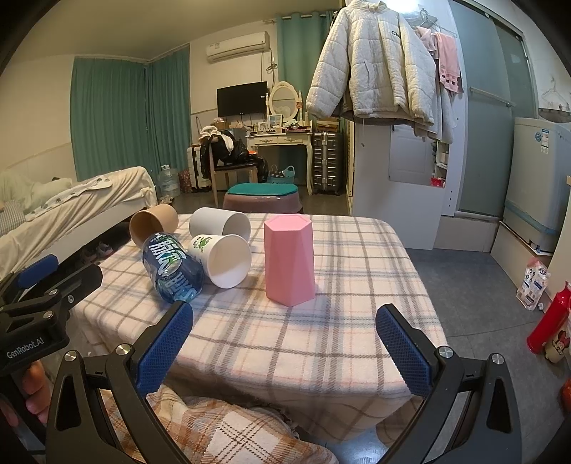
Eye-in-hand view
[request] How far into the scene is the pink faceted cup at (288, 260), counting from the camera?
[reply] 23.3 cm
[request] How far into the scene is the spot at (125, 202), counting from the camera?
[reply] 135.8 cm
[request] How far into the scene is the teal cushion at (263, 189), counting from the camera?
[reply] 92.2 cm
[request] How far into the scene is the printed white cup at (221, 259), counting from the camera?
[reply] 27.1 cm
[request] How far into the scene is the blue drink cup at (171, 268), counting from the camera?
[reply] 23.0 cm
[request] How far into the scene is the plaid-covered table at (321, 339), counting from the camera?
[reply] 20.6 cm
